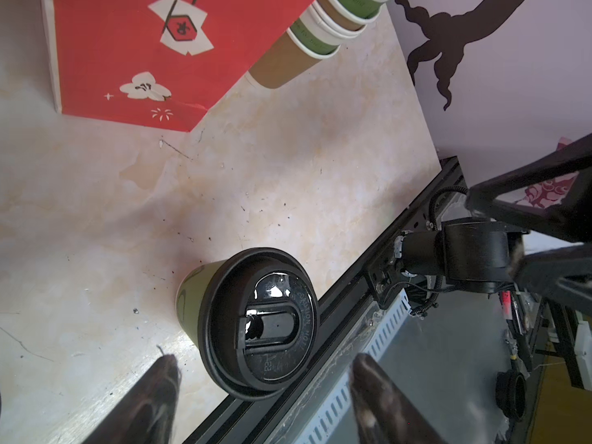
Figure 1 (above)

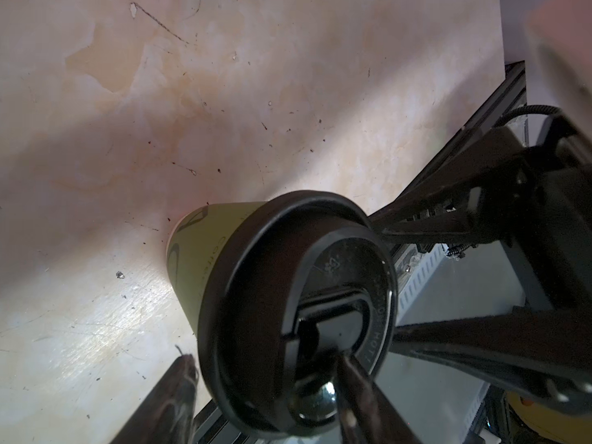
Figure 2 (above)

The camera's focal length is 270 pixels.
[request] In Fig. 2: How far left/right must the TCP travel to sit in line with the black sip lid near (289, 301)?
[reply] Right: 0.9 cm
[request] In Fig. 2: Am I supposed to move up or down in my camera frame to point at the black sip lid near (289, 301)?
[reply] Up
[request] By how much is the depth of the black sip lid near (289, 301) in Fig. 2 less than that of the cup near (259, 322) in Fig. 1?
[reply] 8.4 cm
